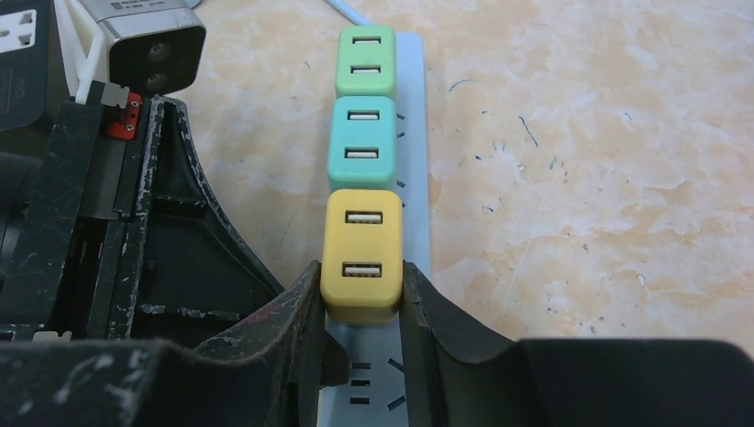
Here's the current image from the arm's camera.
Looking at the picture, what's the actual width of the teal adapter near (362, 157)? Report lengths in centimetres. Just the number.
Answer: 2.5
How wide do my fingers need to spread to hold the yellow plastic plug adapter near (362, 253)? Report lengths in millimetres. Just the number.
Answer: 26
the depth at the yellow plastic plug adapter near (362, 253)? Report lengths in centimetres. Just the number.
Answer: 12.4
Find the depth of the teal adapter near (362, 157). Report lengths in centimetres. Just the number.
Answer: 14.2
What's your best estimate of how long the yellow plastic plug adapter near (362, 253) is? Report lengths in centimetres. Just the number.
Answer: 4.5
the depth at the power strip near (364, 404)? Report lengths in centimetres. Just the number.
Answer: 14.6
